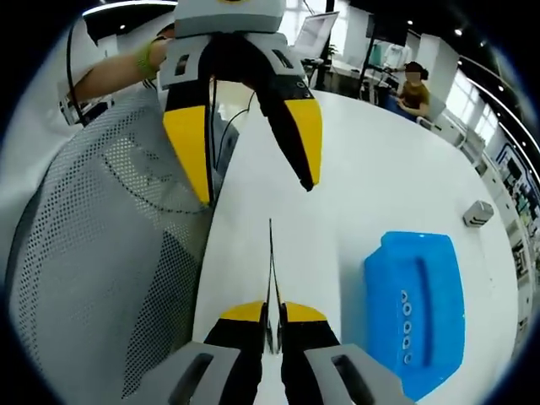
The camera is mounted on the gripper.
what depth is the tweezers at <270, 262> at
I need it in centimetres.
About 16.6 centimetres
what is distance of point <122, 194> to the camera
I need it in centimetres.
About 11.2 centimetres
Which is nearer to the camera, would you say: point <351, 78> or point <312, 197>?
Point <312, 197>
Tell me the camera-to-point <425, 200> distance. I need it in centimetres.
About 23.4 centimetres
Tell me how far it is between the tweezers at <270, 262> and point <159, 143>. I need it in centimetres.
About 16.2 centimetres
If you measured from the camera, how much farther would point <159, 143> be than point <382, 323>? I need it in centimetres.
About 3.3 centimetres
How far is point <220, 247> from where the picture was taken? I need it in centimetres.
About 17.2 centimetres
